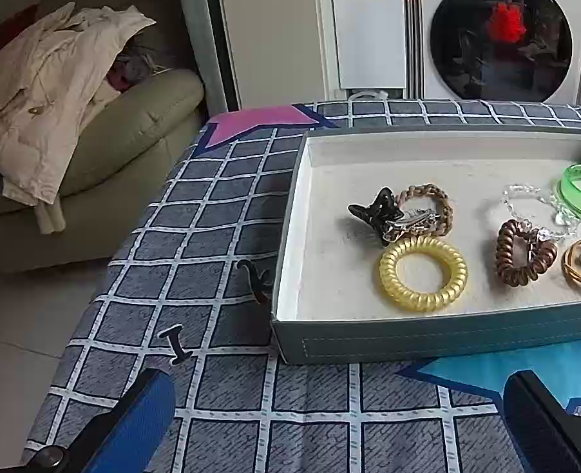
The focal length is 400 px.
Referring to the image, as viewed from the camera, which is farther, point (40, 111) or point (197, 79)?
point (197, 79)

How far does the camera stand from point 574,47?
0.965 m

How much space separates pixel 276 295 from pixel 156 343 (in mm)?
92

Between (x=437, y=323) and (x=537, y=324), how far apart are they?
5.3cm

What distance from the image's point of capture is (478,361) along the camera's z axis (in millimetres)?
177

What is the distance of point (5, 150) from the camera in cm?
79.1

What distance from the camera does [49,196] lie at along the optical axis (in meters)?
0.832

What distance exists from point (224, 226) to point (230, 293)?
0.250 ft

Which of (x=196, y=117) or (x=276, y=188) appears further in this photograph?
(x=196, y=117)

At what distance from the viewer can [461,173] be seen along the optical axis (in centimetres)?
31.0

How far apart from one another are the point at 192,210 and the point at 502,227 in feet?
0.811

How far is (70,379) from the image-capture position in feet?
0.691

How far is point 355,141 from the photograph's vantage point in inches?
13.22

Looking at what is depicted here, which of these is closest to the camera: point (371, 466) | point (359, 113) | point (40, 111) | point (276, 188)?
point (371, 466)

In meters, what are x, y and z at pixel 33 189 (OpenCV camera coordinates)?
(-0.620, -0.119, 0.808)

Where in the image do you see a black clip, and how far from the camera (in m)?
(379, 213), 0.253 m

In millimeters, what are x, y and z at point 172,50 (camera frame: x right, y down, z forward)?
(-383, -581, 1118)

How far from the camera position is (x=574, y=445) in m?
0.056
